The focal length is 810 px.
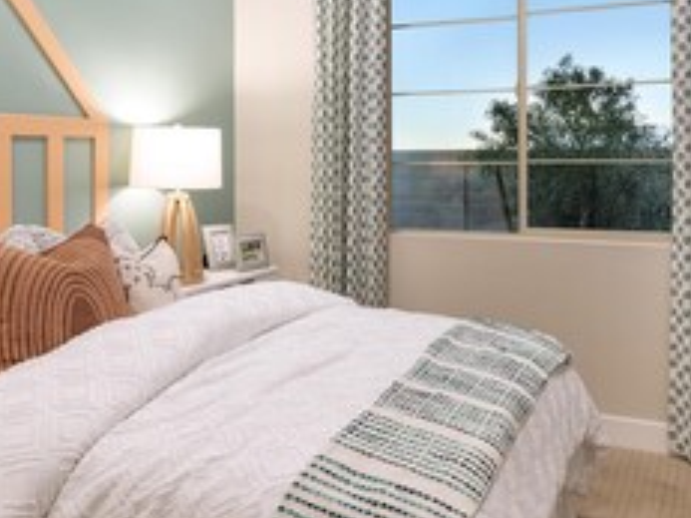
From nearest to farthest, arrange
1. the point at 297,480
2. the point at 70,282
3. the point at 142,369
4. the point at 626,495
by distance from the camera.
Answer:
the point at 297,480
the point at 142,369
the point at 70,282
the point at 626,495

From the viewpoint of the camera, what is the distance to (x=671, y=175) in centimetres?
356

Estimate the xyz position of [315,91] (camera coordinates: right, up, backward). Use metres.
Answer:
(-0.16, 0.87, -4.09)

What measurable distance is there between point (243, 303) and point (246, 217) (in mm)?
1974

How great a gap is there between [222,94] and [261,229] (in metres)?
0.76

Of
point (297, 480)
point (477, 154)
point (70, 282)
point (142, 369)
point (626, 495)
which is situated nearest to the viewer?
point (297, 480)

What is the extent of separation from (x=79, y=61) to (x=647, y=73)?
2515mm

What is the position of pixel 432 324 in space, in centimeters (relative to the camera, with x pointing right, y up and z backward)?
(28, -20, -272)

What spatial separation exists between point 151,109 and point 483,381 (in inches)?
91.6

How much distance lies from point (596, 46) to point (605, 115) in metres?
0.33

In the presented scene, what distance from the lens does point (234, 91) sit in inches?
173

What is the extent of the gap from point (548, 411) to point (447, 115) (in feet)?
6.99

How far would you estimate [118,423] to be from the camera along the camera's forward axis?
1805 millimetres

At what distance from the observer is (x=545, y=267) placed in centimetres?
381

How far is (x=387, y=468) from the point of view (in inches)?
62.4

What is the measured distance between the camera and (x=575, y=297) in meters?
3.77

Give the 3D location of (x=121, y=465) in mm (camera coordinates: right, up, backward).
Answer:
(-449, -402, -1652)

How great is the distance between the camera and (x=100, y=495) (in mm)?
1623

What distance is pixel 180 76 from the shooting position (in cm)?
397

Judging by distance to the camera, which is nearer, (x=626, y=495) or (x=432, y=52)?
(x=626, y=495)

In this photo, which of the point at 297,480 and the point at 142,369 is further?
the point at 142,369

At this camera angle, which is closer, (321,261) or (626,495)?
(626,495)

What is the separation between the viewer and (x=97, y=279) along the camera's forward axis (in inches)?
98.8
